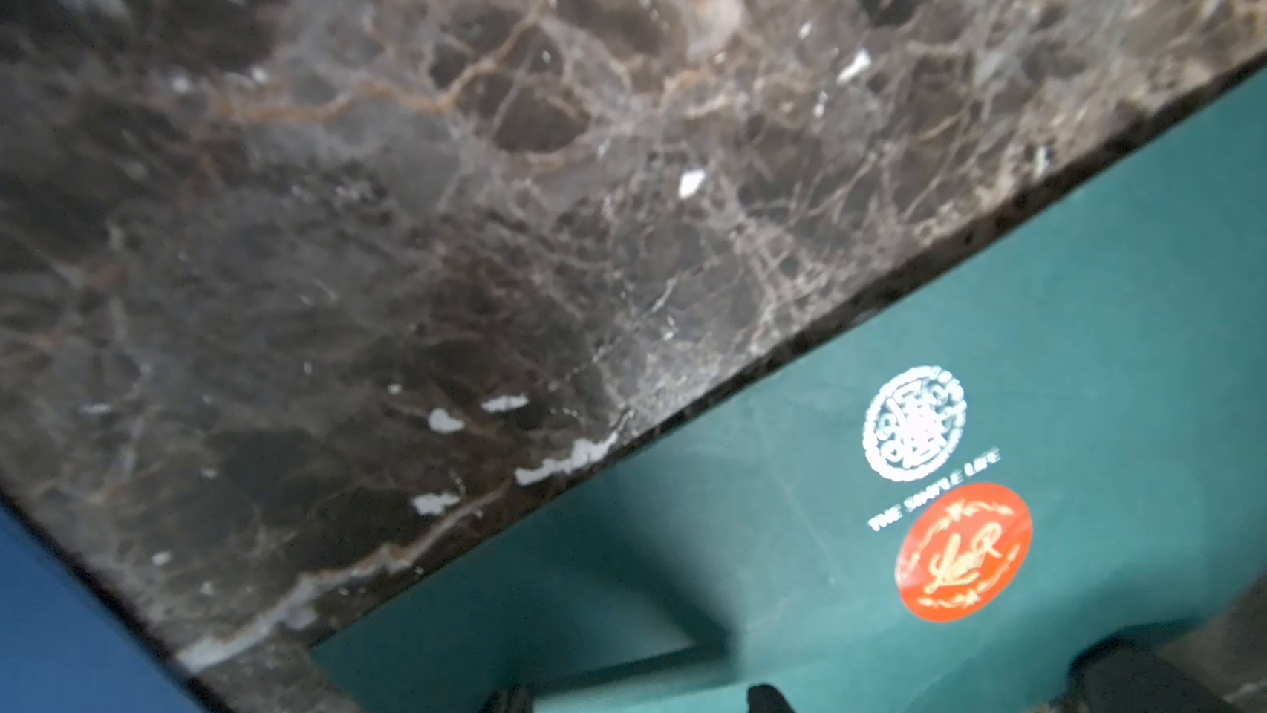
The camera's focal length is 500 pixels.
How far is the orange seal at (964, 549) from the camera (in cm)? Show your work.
Physical span ~ 3.1 cm
Opposite edges: (910, 608), (1016, 494)
Apparent span = sqrt((1016 - 910)**2 + (608 - 494)**2) = 156 px
Distance from the camera = focal length * physical span / apparent span = 500 * 3.1 / 156 = 9.9 cm
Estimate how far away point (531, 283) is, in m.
0.074
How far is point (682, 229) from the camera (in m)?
0.076
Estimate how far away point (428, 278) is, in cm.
7.0
